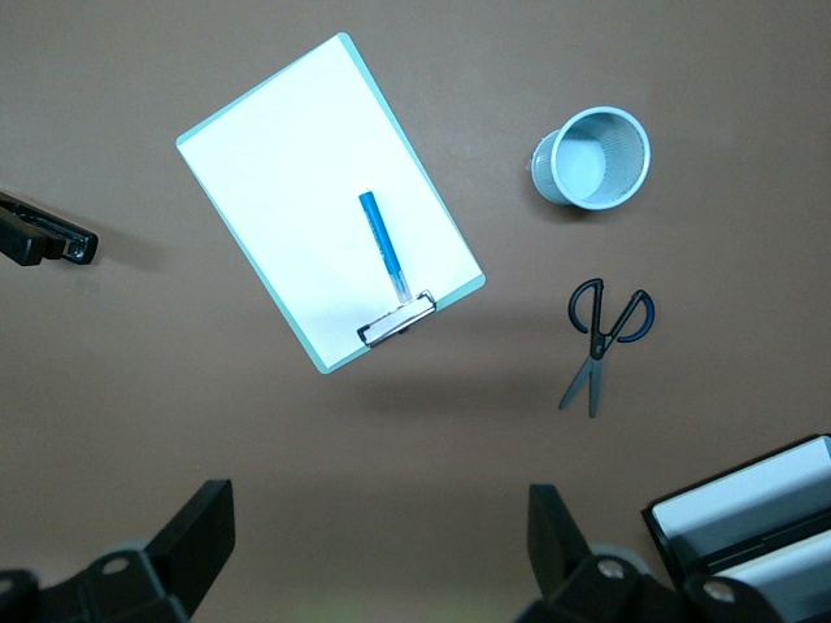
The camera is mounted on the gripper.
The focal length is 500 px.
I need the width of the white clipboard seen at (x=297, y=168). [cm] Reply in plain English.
The real width of the white clipboard seen at (x=297, y=168) is roughly 22.1 centimetres.
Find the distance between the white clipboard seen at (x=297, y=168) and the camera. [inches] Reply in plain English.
Measured from the camera, the white clipboard seen at (x=297, y=168) is 21.6 inches away.
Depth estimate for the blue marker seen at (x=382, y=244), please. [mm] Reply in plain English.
The depth of the blue marker seen at (x=382, y=244) is 548 millimetres.
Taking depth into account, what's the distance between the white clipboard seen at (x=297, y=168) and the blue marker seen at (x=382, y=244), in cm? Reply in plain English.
The direct distance between the white clipboard seen at (x=297, y=168) and the blue marker seen at (x=382, y=244) works out to 12.6 centimetres.
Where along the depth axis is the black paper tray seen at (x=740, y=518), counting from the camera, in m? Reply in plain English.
The black paper tray seen at (x=740, y=518) appears at a camera distance of 0.589 metres.
